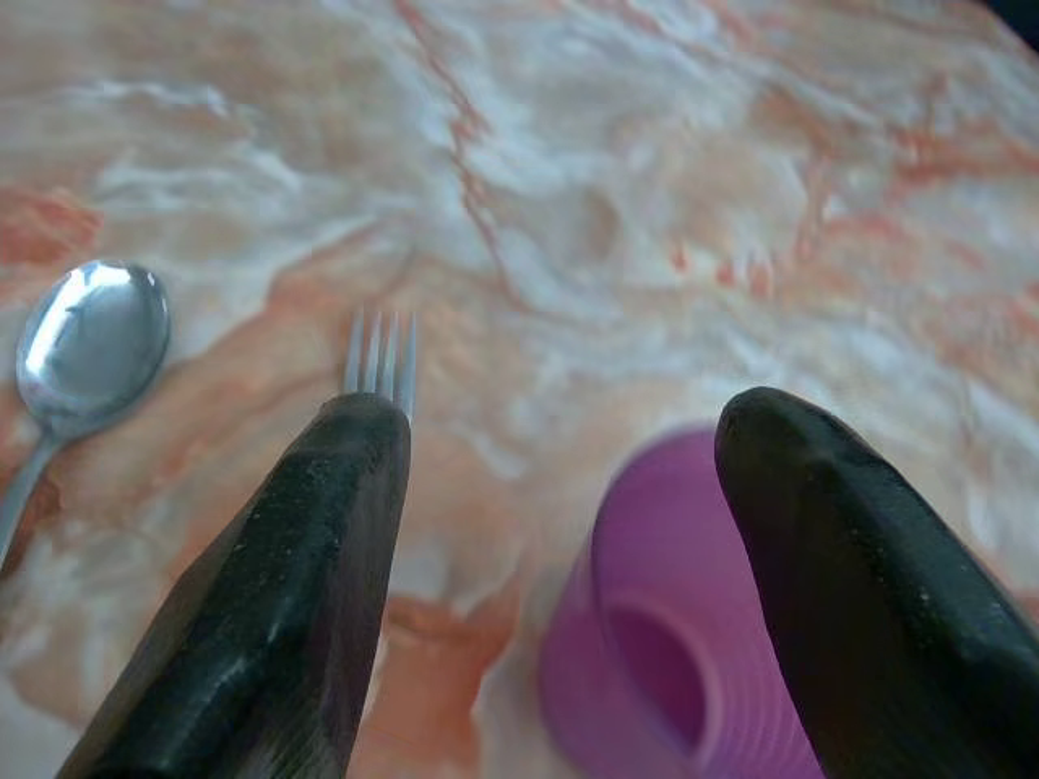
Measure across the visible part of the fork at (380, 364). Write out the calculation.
Actual size ≈ 2.4 cm
Edge pixels: (347, 362), (414, 368)
Apparent size = √((414 − 347)² + (368 − 362)²) = 67 px
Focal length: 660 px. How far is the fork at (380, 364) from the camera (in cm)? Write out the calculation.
Depth = focal length × actual size ÷ apparent size = 660 × 2.4 ÷ 67 = 23.6 cm
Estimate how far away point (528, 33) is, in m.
0.435
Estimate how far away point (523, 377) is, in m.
0.251
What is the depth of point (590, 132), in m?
0.373
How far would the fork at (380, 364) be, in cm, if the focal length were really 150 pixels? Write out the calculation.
Depth = focal length × actual size ÷ apparent size = 150 × 2.4 ÷ 67 = 5.4 cm
